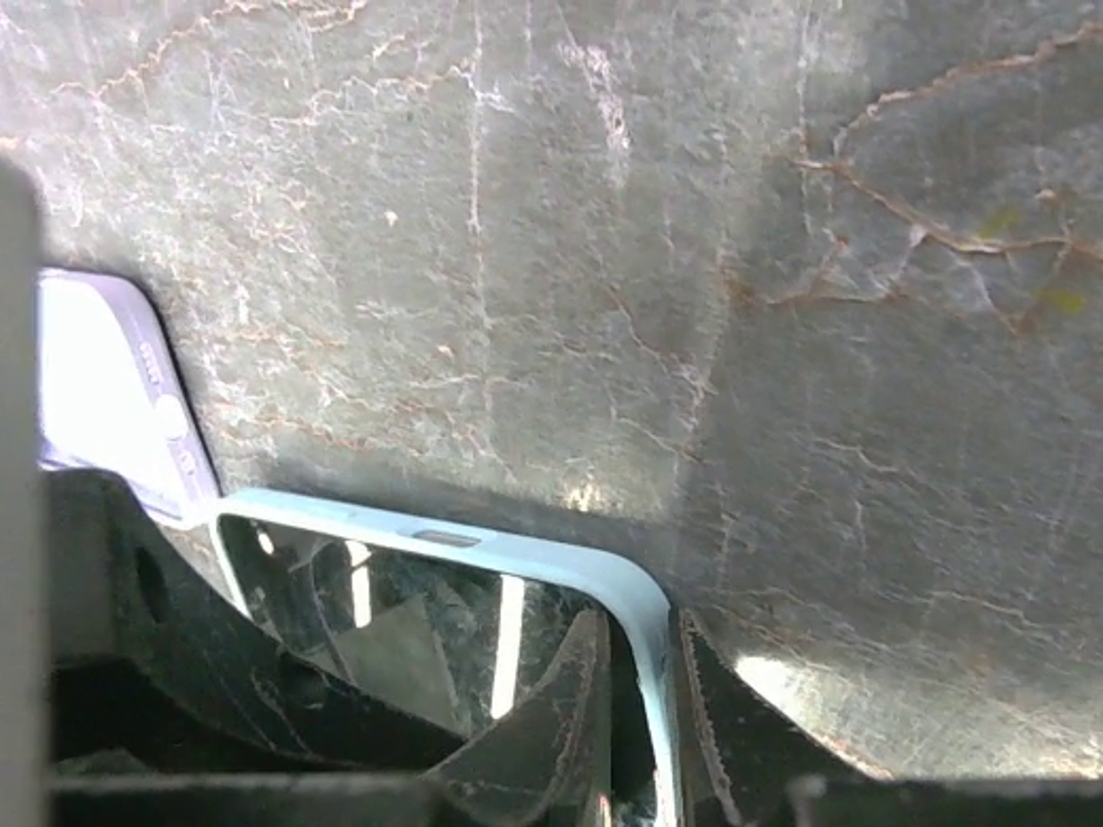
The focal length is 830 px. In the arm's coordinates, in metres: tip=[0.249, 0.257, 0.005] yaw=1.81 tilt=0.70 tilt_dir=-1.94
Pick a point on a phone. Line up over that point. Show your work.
Phone: pixel (442, 616)
Going straight down, the gripper lands at: (666, 609)
Offset right in the picture: about -0.054 m
Offset up in the picture: about -0.019 m
Picture right, in the arm's axes = (cos(yaw), sin(yaw)) = (cos(1.81), sin(1.81)) = (-0.237, 0.972)
Picture up, in the arm's axes = (-sin(yaw), cos(yaw)) = (-0.972, -0.237)
Move = offset right * picture right + offset up * picture up = -0.054 * (-0.237, 0.972) + (-0.019) * (-0.972, -0.237) = (0.031, -0.048) m
New position = tip + move = (0.249, 0.257) + (0.031, -0.048) = (0.280, 0.209) m
Length of the move = sqrt(0.031^2 + (-0.048)^2) = 0.057 m
Lined up before the move (within 0.02 m)? 0.057 >= 0.02, so no
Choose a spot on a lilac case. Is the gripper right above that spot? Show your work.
Lilac case: pixel (113, 401)
Going straight down, the gripper lands at: (666, 609)
Offset right in the picture: about -0.204 m
Offset up in the picture: about -0.001 m
Picture right, in the arm's axes = (cos(yaw), sin(yaw)) = (cos(1.81), sin(1.81)) = (-0.237, 0.972)
Picture up, in the arm's axes = (-sin(yaw), cos(yaw)) = (-0.972, -0.237)
Move = offset right * picture right + offset up * picture up = -0.204 * (-0.237, 0.972) + (-0.001) * (-0.972, -0.237) = (0.049, -0.198) m
New position = tip + move = (0.249, 0.257) + (0.049, -0.198) = (0.298, 0.059) m
Length of the move = sqrt(0.049^2 + (-0.198)^2) = 0.204 m
Lined up (within 0.02 m)? 0.204 >= 0.02, so no
